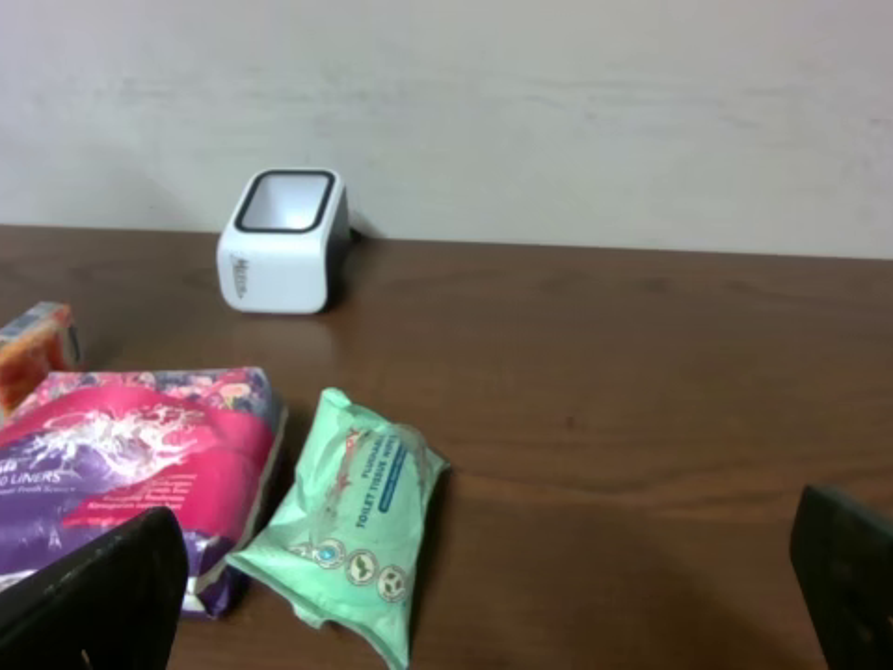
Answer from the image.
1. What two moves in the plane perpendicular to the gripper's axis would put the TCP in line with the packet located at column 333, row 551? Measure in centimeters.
Aligning the claw with the packet located at column 333, row 551 in the gripper frame takes 5.7 cm to the left and 11.0 cm down.
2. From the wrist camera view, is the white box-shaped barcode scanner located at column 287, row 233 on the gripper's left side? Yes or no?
yes
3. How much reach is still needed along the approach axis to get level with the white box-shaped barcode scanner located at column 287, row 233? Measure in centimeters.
Close to 38.1 cm.
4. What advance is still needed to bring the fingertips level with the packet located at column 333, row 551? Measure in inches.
4.4 in or so.
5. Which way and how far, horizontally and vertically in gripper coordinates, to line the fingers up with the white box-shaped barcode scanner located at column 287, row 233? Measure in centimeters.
It's 14.7 cm to the left and 5.2 cm down.
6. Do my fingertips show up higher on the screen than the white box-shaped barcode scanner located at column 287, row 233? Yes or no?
No.
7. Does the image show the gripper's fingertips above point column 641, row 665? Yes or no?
Yes.
